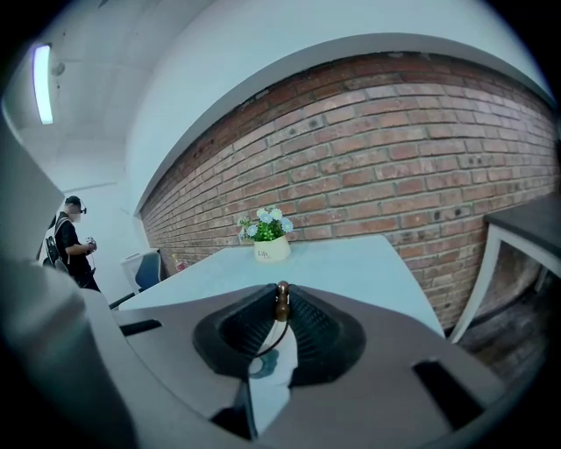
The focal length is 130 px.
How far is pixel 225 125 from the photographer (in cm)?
56.1

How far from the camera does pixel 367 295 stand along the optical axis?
0.651 ft

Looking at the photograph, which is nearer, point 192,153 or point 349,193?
point 349,193

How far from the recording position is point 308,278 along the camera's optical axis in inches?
11.86

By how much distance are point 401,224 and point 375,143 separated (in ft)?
0.954

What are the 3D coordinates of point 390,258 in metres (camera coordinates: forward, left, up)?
(0.269, -0.272, -0.090)

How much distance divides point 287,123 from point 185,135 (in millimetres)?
551

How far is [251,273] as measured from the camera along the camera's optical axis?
0.389m

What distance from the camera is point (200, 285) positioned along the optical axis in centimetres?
36.8

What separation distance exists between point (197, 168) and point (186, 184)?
0.625 feet

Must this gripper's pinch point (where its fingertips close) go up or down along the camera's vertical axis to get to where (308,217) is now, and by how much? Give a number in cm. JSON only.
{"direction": "up", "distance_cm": 7.4}

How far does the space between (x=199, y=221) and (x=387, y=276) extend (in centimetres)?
99.2

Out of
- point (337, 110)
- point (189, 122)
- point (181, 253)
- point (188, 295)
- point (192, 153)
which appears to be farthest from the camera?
point (181, 253)

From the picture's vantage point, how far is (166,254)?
1348 mm

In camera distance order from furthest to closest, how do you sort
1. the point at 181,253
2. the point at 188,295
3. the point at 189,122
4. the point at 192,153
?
the point at 181,253 > the point at 192,153 > the point at 189,122 > the point at 188,295

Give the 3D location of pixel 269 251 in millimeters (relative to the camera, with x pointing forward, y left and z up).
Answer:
(412, 39, -92)

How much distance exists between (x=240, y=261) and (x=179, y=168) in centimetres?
89.0

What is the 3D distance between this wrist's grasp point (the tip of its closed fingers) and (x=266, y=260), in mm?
327

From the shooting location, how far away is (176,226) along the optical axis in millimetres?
1013

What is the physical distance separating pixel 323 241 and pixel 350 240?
0.100m

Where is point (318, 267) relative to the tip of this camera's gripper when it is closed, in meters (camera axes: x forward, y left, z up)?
(0.226, -0.105, -0.068)

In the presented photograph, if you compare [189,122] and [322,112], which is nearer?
[322,112]

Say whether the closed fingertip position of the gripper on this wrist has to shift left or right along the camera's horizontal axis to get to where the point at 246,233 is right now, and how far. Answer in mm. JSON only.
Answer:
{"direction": "left", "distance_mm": 100}

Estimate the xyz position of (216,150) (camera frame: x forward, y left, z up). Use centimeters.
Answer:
(62.0, 35.0, 38.9)

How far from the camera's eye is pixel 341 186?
0.428 meters

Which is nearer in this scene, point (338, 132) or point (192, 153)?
point (338, 132)

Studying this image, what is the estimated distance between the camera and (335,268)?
30.7 cm
